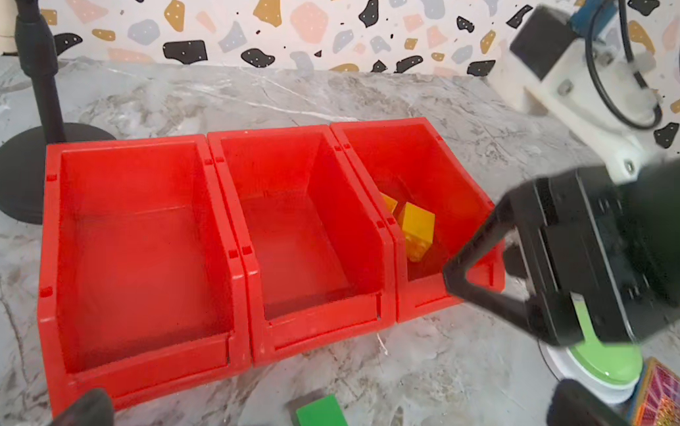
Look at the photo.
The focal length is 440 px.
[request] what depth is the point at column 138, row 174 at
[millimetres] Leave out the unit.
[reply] 374
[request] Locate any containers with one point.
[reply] column 137, row 266
